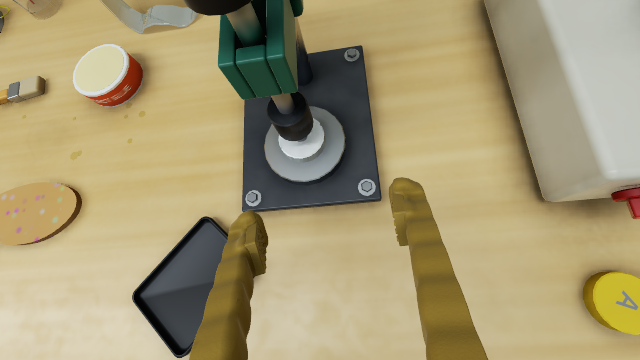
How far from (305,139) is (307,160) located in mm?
24

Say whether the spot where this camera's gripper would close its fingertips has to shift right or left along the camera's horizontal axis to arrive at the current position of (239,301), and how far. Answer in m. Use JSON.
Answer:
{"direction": "left", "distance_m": 0.032}

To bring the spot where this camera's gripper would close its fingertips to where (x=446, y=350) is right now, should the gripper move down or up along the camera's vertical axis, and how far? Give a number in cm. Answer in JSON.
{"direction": "down", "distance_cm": 1.7}

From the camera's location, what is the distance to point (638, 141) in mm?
224

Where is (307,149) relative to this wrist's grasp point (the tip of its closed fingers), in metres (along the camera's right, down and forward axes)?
(-0.018, -0.055, 0.151)

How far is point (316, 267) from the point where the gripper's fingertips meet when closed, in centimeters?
17.7

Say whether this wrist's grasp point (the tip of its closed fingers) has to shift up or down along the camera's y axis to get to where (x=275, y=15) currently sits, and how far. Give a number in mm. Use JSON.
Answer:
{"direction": "up", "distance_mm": 127}

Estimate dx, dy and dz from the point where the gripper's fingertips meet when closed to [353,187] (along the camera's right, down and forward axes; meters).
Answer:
(0.035, -0.012, 0.166)

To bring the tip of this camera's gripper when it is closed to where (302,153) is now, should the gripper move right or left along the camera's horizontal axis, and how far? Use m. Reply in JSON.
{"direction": "left", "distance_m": 0.024}

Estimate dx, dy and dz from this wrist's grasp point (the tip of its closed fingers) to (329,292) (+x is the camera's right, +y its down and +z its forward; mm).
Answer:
(7, 105, 148)

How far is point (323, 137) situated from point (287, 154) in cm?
4.5

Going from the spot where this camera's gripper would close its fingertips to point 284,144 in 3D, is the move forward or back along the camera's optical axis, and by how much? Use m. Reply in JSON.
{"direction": "forward", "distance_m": 0.158}

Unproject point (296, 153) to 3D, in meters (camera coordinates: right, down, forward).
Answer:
(-0.027, -0.030, 0.324)

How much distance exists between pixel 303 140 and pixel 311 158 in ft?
0.073

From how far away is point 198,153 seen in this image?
1.303ft

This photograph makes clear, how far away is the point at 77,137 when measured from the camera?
43.7cm

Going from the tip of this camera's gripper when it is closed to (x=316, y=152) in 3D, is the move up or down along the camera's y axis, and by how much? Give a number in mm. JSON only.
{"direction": "up", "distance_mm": 52}

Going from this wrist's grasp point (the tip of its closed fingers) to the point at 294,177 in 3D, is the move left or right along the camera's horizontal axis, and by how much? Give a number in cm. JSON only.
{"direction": "left", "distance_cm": 3.4}

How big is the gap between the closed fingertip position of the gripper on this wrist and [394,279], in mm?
184

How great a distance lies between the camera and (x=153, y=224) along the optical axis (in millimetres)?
376
